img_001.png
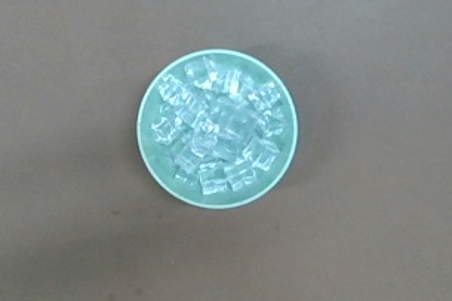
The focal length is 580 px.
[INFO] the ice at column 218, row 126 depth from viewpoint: 497 mm
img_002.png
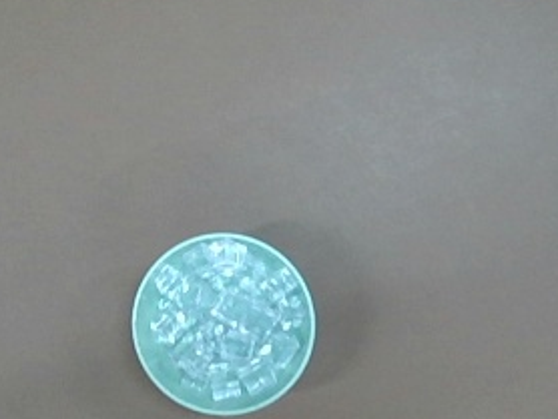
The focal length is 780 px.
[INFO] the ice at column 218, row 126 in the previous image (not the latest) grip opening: 112 mm
